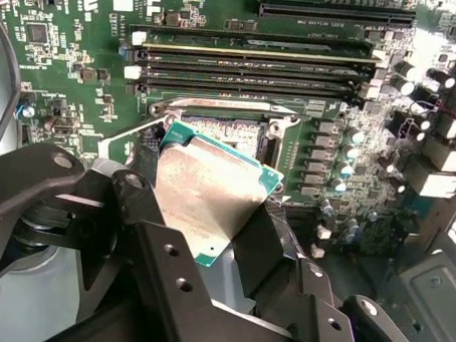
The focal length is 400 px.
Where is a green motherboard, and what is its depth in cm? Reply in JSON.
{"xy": [315, 75], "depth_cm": 25.0}
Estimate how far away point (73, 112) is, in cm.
27.3
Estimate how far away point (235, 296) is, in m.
0.300
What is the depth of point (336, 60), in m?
0.244
